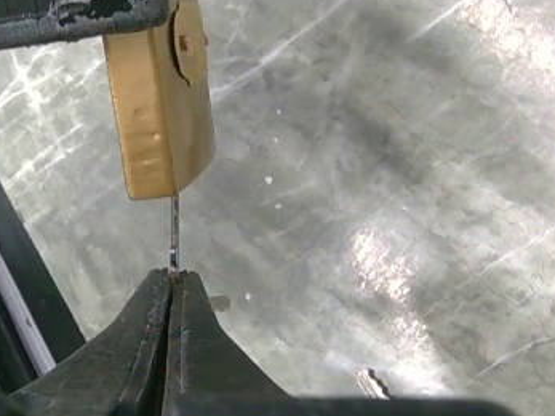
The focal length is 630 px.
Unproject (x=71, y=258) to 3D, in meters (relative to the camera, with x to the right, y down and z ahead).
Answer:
(-0.100, 0.024, 0.295)

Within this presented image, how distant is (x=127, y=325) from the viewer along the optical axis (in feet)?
0.34

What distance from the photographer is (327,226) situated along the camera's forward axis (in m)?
0.22

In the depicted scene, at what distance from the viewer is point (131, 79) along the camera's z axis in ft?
0.35

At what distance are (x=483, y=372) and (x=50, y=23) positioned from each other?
0.512ft

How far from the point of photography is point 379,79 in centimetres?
22.0

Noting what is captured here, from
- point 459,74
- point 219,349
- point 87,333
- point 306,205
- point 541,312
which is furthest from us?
point 87,333

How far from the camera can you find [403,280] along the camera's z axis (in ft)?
0.68

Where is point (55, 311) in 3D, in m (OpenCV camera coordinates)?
(-0.110, 0.051, 0.300)

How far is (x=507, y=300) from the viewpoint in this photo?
0.19 metres

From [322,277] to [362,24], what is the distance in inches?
3.53

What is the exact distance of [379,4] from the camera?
0.22 metres

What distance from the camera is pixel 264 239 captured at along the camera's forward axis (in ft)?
0.78

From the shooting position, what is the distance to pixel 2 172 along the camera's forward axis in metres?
0.33

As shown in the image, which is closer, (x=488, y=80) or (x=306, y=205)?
(x=488, y=80)

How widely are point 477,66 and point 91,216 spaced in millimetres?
179

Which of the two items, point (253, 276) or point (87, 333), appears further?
point (87, 333)

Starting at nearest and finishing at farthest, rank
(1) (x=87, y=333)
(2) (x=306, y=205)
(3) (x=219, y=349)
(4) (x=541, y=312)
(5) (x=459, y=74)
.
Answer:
(3) (x=219, y=349) < (4) (x=541, y=312) < (5) (x=459, y=74) < (2) (x=306, y=205) < (1) (x=87, y=333)

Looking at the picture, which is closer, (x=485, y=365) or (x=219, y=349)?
(x=219, y=349)

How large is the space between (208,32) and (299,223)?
94 mm

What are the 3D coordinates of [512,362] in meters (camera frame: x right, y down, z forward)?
(0.066, 0.044, 0.188)

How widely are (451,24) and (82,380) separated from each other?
172mm

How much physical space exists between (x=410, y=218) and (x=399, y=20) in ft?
0.22
